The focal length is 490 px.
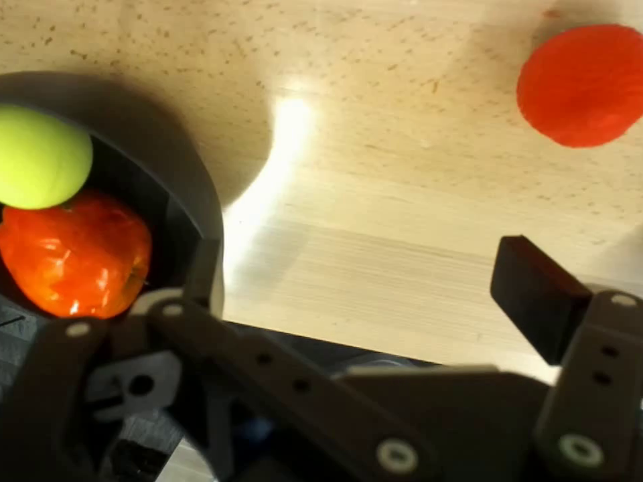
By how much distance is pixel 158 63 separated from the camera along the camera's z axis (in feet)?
0.779

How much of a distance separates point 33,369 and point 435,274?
25.6cm

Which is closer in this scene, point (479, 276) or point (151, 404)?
point (151, 404)

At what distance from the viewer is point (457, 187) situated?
26.3 centimetres

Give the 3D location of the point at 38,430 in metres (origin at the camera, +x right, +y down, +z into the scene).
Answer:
(-0.044, 0.030, 0.074)

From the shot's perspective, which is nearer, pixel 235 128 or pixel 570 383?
pixel 570 383

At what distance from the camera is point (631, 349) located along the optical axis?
0.093 metres

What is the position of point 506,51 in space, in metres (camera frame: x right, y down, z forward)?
(0.076, -0.078, 0.211)

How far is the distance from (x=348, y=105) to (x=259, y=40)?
5.1 cm

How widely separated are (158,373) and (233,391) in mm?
26

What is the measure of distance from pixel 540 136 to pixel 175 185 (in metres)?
0.167

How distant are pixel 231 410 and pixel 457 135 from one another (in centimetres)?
19.0

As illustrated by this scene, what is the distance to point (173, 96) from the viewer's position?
0.817ft

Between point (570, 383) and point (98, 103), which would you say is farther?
point (98, 103)

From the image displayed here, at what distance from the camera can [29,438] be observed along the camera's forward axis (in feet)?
0.238

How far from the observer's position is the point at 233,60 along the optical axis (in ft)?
0.757

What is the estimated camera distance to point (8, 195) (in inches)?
9.18

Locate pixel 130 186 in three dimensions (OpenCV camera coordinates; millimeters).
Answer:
(-117, -34, 295)

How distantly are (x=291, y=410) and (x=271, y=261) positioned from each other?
254mm

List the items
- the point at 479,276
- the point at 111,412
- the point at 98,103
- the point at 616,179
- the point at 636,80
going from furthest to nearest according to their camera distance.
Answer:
the point at 479,276
the point at 616,179
the point at 98,103
the point at 636,80
the point at 111,412

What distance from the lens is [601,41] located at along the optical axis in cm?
17.6

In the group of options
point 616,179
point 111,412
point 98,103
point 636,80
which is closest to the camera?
point 111,412

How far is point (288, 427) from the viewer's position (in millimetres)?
75
